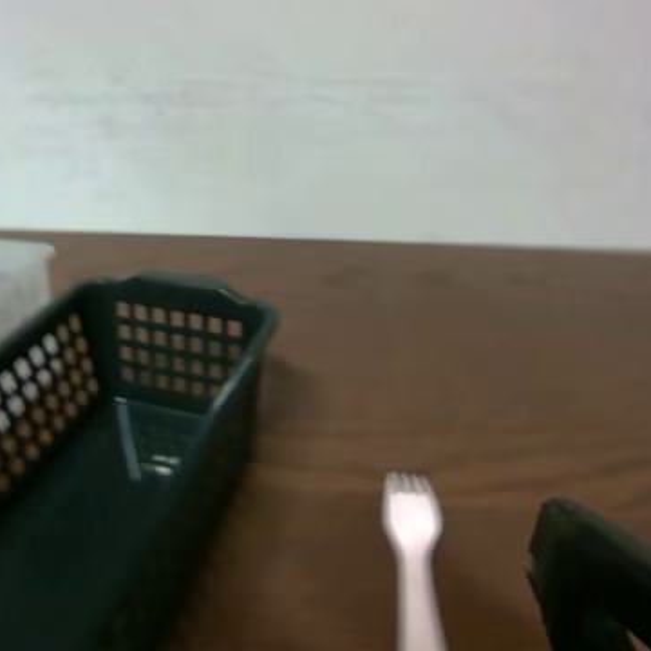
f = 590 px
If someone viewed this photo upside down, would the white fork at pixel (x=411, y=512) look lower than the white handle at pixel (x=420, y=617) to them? yes
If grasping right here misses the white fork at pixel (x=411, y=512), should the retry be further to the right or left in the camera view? right
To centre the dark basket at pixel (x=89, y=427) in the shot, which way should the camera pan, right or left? left
